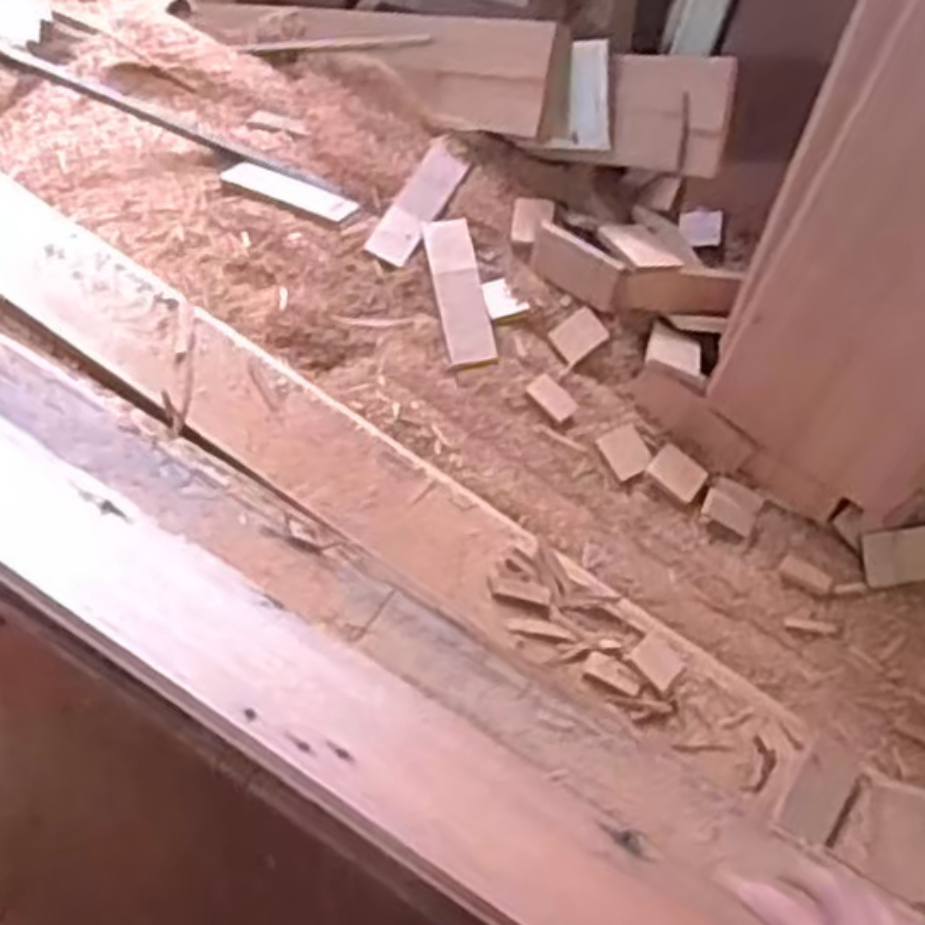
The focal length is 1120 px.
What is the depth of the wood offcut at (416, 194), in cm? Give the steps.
Edges: (458, 145), (378, 261)
Real size ~ 14.4 cm
Size in pixels = sqrt((458 - 378)**2 + (261 - 145)**2) = 141 px
Distance from the camera = focal length * real size / size in pixels = 1120 * 14.4 / 141 = 114.4 cm
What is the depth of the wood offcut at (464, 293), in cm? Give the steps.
Edges: (441, 220), (475, 366)
Real size ~ 14.8 cm
Size in pixels = sqrt((475 - 441)**2 + (366 - 220)**2) = 150 px
Distance from the camera = focal length * real size / size in pixels = 1120 * 14.8 / 150 = 110.5 cm
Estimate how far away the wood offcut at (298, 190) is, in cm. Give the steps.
Edges: (225, 169), (353, 216)
Real size ~ 14.2 cm
Size in pixels = sqrt((353 - 225)**2 + (216 - 169)**2) = 136 px
Distance from the camera = focal length * real size / size in pixels = 1120 * 14.2 / 136 = 116.9 cm
